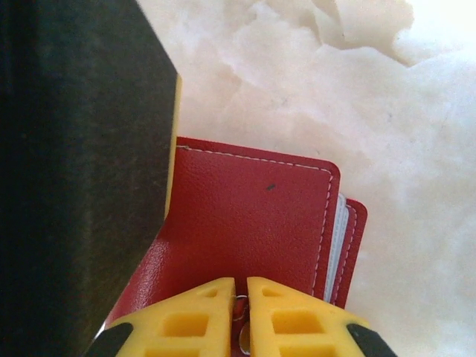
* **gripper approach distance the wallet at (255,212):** 0.013 m.
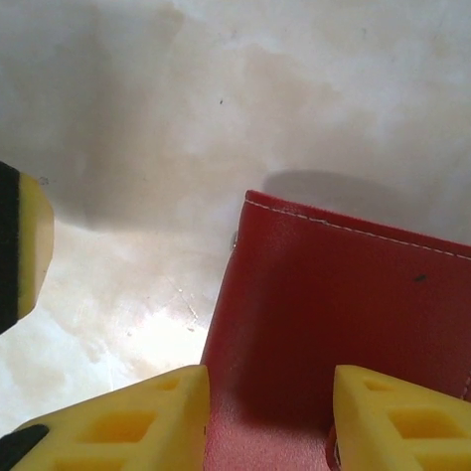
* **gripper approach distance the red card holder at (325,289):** 0.016 m.
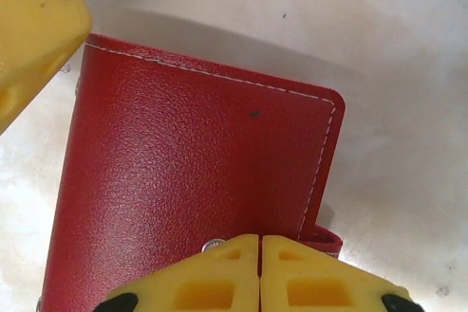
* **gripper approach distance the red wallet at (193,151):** 0.017 m.
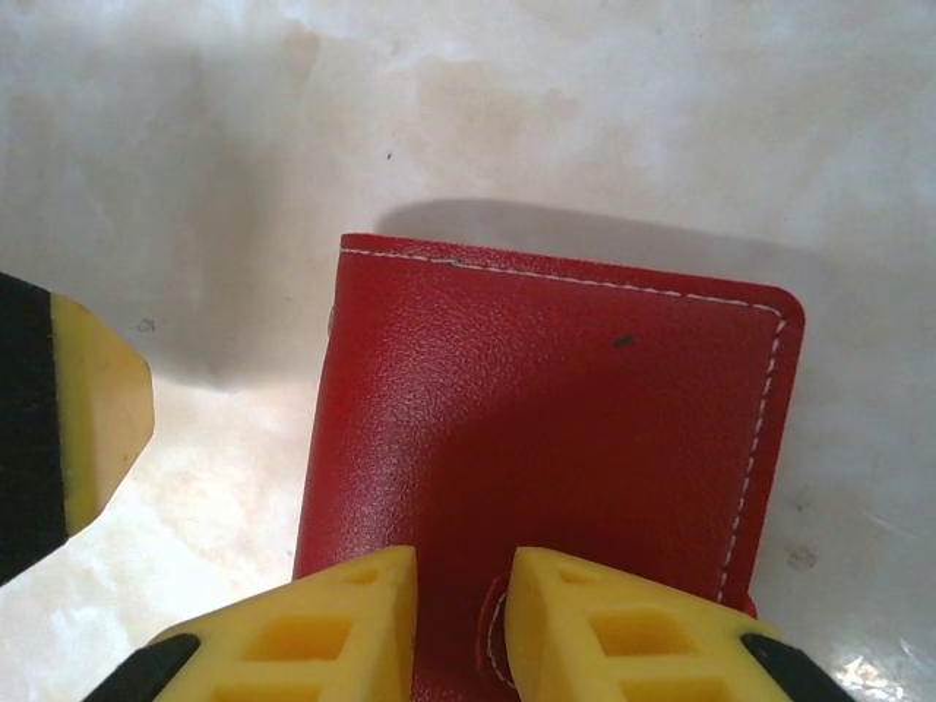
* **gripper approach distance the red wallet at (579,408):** 0.008 m.
